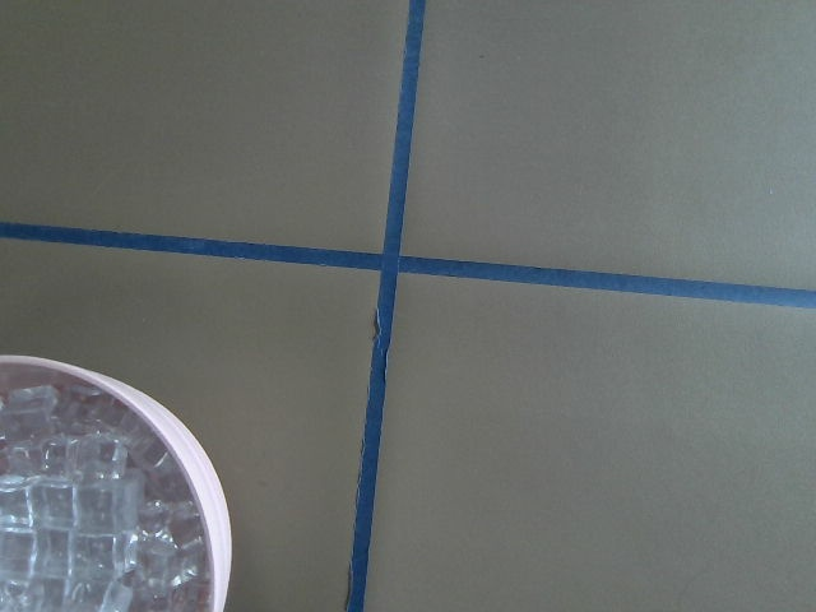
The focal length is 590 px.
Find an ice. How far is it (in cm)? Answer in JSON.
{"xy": [15, 510], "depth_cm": 30.0}
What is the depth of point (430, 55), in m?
0.367
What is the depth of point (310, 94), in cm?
37.0
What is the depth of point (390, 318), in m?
0.358
